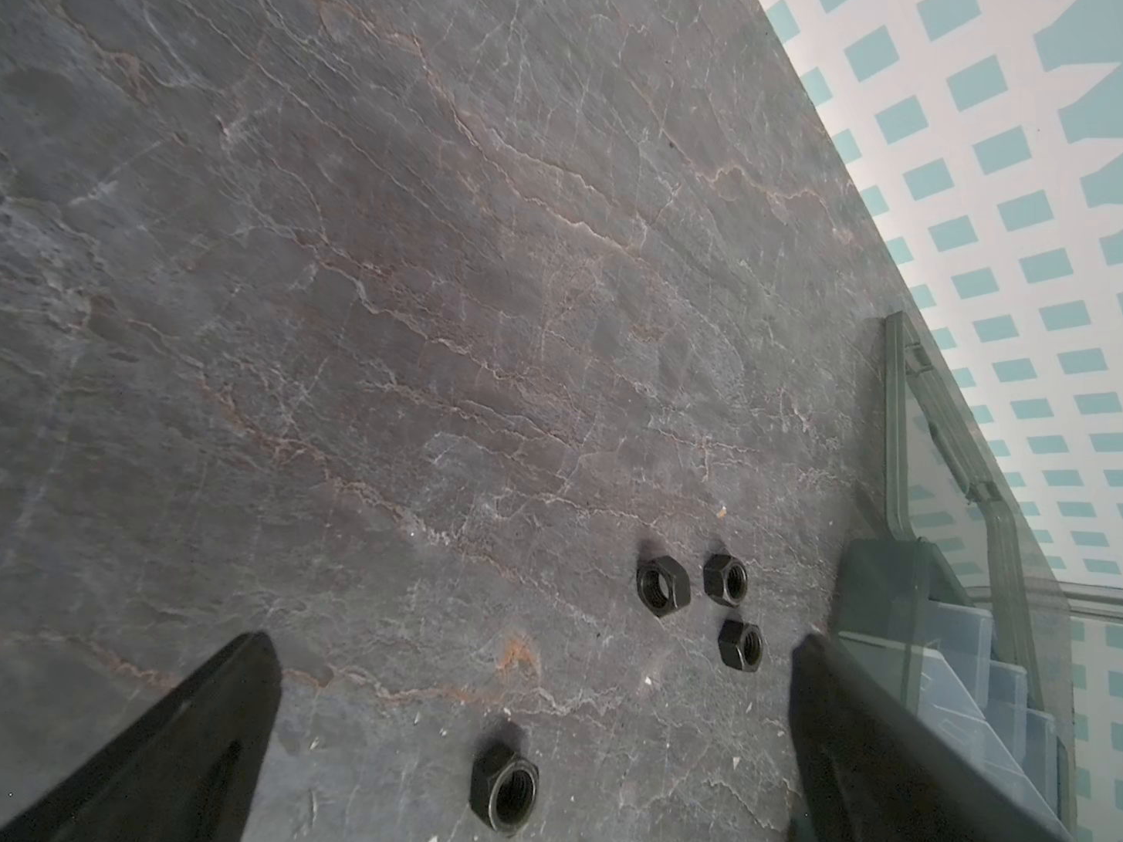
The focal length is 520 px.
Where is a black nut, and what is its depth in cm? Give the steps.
Pixel: (504, 774)
Edge pixels: (473, 768), (533, 810)
Span in pixels = √((533 - 473)² + (810 - 768)²) = 73 px
True span ≈ 2.5 cm
Depth = focal length · true span / span in pixels = 520 · 2.5 / 73 = 17.8 cm
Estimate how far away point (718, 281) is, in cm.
30.5
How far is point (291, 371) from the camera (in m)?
0.161
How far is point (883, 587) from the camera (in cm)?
31.7
